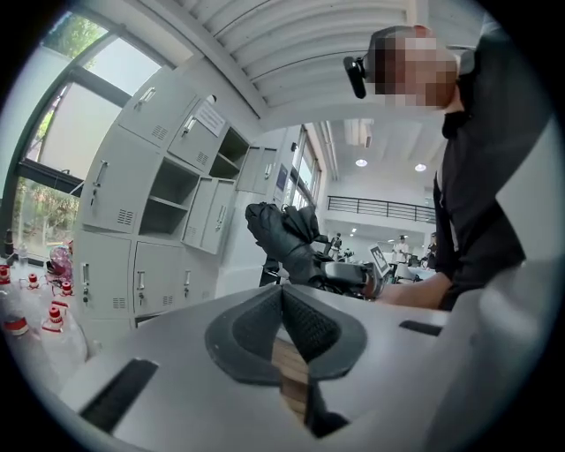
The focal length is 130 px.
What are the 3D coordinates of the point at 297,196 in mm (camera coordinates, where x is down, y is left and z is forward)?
(-839, -471, 3962)

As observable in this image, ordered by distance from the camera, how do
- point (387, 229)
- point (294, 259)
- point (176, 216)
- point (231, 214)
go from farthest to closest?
point (387, 229), point (231, 214), point (176, 216), point (294, 259)

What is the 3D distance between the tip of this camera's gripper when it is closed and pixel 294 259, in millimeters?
122

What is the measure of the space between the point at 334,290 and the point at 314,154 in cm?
562.2

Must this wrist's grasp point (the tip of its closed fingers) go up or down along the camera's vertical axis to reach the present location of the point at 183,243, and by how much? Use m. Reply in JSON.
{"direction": "down", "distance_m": 0.062}

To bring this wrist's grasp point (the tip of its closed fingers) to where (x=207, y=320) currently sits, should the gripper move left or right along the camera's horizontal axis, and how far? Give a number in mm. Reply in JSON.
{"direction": "left", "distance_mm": 47}

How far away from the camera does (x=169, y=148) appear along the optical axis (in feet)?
1.71

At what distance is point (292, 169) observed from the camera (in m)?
3.30

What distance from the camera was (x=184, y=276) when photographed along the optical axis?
2.314ft

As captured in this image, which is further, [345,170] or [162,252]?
[345,170]

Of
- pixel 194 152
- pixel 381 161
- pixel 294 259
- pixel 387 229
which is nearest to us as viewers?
pixel 294 259

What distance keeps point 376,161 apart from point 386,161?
426 millimetres

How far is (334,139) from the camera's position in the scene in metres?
4.28

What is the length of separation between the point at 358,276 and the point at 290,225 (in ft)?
0.49

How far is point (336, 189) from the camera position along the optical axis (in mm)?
6096

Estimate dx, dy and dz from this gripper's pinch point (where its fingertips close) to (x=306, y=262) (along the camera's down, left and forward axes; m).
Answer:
(0.011, -0.034, 0.103)

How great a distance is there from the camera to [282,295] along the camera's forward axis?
0.10 m

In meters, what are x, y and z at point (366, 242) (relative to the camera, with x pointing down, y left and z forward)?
(0.829, -3.848, 5.382)

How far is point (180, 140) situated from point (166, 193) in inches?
19.15

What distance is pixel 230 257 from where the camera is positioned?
97.8 cm

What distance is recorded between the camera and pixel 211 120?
2.254ft

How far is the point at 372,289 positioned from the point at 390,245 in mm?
6497

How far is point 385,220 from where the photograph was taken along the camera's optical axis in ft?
16.44

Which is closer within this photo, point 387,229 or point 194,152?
point 194,152

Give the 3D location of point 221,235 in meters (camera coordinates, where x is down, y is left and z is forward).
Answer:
(0.061, 0.325, 0.680)

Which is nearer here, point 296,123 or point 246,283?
point 246,283

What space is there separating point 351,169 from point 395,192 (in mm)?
2275
